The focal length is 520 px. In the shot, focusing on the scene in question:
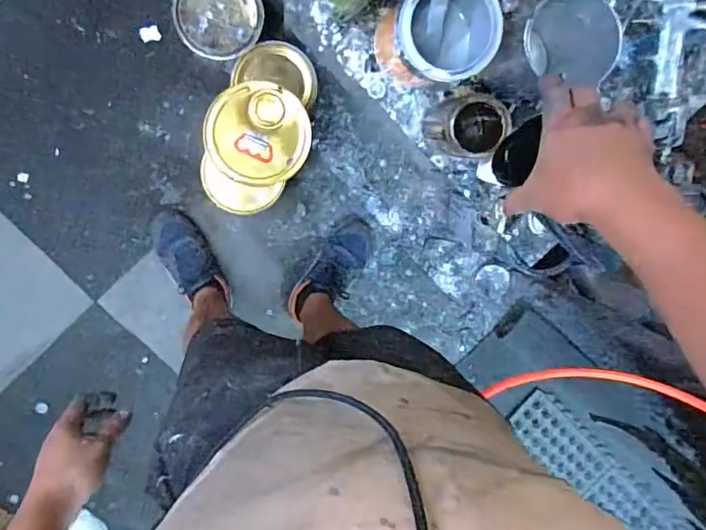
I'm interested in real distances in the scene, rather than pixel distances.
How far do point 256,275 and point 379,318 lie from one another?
0.311 m

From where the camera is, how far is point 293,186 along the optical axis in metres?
1.189

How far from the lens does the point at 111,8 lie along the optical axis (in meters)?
1.051

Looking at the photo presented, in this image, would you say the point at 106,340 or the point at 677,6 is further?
the point at 106,340

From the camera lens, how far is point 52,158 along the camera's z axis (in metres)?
1.117

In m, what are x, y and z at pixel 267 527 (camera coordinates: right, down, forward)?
(-0.045, 0.133, 0.283)

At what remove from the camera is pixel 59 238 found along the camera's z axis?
116.2cm

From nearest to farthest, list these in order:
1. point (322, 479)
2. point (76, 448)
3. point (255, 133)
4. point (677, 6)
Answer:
point (322, 479)
point (76, 448)
point (677, 6)
point (255, 133)

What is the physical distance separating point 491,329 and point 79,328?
975 mm

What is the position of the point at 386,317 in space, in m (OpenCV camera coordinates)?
(0.076, 0.120, 1.282)

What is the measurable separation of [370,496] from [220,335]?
0.453 m

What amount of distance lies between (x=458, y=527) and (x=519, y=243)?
3.432 ft

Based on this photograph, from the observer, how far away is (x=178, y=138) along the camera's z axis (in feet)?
3.728

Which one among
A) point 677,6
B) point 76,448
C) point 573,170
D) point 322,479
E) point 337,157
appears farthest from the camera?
point 337,157

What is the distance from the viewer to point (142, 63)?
42.54 inches

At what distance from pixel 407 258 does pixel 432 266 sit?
0.209 ft

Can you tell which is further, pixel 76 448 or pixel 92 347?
pixel 92 347

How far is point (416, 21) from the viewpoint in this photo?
565mm

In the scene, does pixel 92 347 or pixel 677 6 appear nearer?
pixel 677 6

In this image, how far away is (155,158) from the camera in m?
1.135

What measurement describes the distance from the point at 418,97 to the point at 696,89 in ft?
1.238

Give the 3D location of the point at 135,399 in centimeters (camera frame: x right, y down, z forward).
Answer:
(-50.0, 30.1, 120.7)

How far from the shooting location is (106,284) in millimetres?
1181
